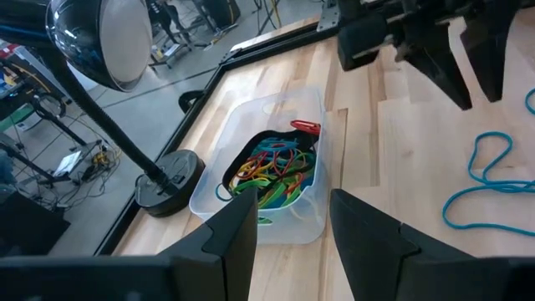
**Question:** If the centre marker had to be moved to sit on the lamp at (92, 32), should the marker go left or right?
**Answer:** left

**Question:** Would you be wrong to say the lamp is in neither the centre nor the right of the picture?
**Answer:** no

